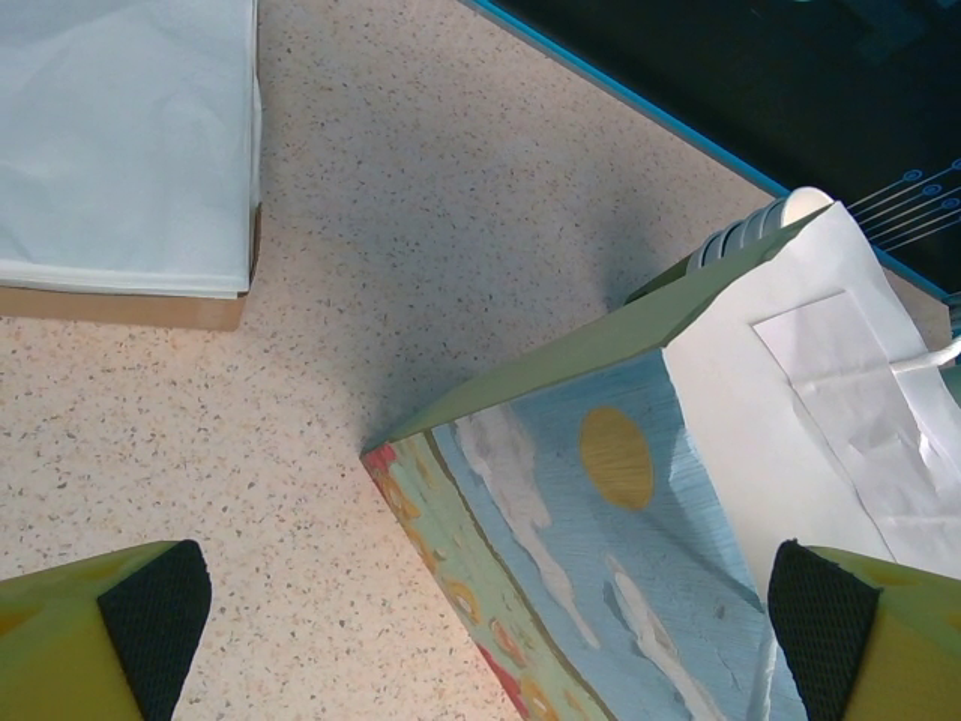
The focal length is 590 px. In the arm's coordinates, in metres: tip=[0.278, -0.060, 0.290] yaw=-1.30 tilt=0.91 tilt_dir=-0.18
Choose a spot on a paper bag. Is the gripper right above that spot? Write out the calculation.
Paper bag: at (599, 496)
Spot straight below the gripper: (249, 556)
Error right in the picture ≈ 0.068 m
Error up in the picture ≈ 0.020 m
Picture right, in the arm's axes = (cos(yaw), sin(yaw)) = (cos(-1.30), sin(-1.30)) = (0.267, -0.964)
Picture up, in the arm's axes = (-sin(yaw), cos(yaw)) = (0.964, 0.267)
Move = error right × picture right + error up × picture up = 0.068 × (0.267, -0.964) + 0.020 × (0.964, 0.267) = (0.037, -0.060) m
Goal = tip + move = (0.278, -0.060) + (0.037, -0.060) = (0.315, -0.120) m
Distance to move = √(0.037² + (-0.060)²) = 0.070 m
Lined up (within 0.02 m)? 0.070 ≥ 0.02, so no
